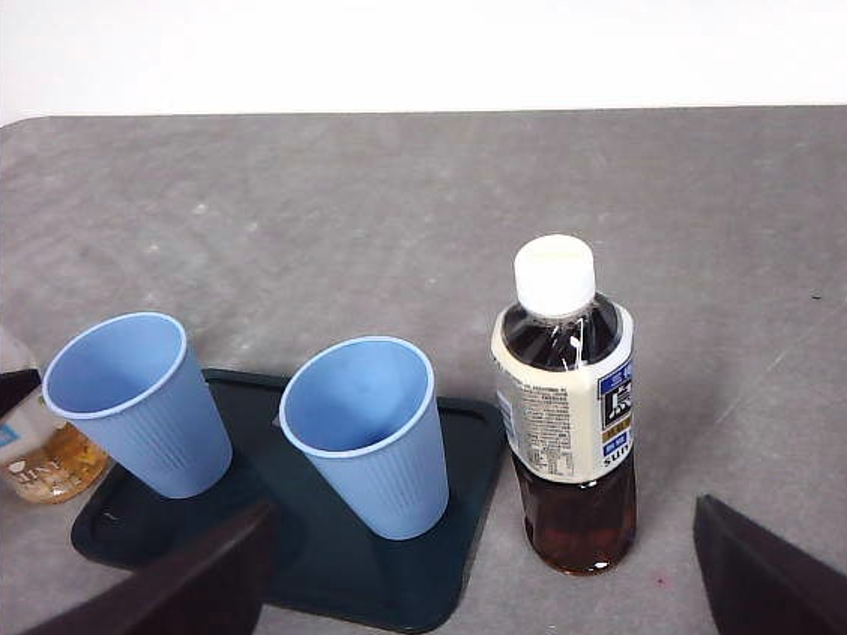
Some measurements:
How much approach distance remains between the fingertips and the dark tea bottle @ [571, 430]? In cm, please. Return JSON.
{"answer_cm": 15.2}
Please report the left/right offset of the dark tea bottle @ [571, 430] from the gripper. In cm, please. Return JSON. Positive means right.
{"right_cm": 3.6}
